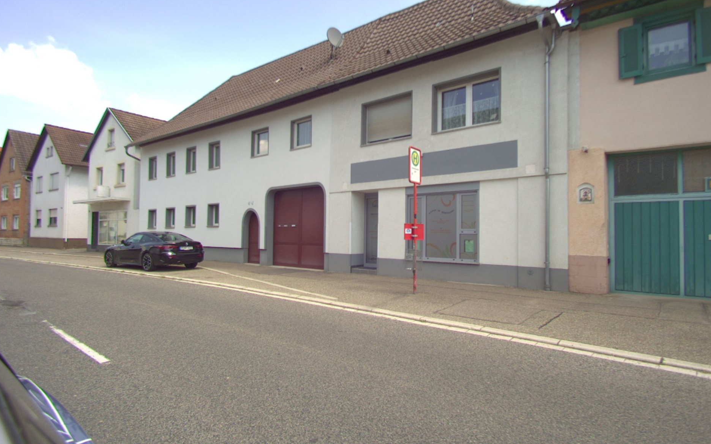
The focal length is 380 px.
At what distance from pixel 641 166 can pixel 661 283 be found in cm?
234

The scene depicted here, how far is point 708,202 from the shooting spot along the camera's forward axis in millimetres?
7216

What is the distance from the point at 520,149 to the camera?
8.88m

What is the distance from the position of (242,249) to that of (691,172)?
557 inches

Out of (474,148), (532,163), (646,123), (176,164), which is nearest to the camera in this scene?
(646,123)

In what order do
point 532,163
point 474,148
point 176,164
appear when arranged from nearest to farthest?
point 532,163 → point 474,148 → point 176,164

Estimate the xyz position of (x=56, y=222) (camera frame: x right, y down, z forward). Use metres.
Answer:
(-22.56, 0.05, 28.33)

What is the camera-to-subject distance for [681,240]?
744 cm

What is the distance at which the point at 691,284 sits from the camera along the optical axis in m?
7.33

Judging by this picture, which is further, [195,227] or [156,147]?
[156,147]

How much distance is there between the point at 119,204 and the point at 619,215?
80.7ft

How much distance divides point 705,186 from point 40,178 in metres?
40.6

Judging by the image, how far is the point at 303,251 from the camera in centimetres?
1391

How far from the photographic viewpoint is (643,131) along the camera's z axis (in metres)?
7.60

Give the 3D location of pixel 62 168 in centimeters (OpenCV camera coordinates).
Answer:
(-2210, -393, 2827)

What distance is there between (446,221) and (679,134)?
5009 mm

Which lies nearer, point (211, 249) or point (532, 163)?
point (532, 163)

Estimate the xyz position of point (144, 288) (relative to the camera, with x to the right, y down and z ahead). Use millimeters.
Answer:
(-5405, 1655, 9618)

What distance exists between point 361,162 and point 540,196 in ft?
17.5

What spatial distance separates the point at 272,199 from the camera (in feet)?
49.2

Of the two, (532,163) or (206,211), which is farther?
(206,211)

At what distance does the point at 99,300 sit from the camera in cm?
801

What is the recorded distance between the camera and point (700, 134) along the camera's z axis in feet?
23.2
